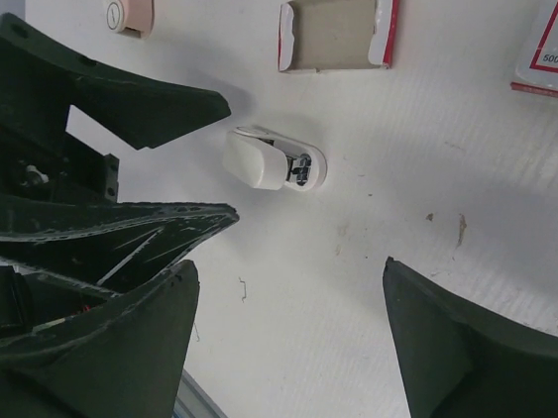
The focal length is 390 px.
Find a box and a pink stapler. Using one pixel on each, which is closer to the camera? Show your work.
Box: at (343, 31), depth ~ 21.1 cm
Pink stapler: at (131, 7), depth ~ 30.8 cm
Compare the depths: 21.1 < 30.8
Closer to the camera: box
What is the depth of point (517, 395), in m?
0.062
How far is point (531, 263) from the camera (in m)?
0.167
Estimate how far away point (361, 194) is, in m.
0.218
